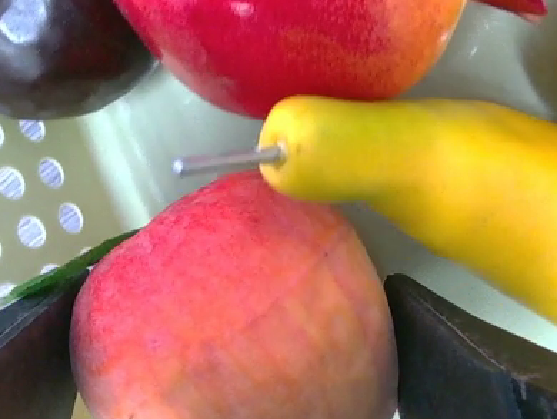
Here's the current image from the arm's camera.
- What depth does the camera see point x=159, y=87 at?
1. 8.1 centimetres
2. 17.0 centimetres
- 2.
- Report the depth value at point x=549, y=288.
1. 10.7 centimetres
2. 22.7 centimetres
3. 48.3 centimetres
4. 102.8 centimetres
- 1.
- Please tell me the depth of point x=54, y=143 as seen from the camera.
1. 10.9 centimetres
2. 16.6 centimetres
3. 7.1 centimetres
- 2.
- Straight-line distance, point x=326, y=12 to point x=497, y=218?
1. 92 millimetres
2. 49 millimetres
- 2.
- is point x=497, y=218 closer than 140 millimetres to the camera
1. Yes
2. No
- 1.
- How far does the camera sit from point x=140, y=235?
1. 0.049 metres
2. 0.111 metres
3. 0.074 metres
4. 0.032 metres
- 2.
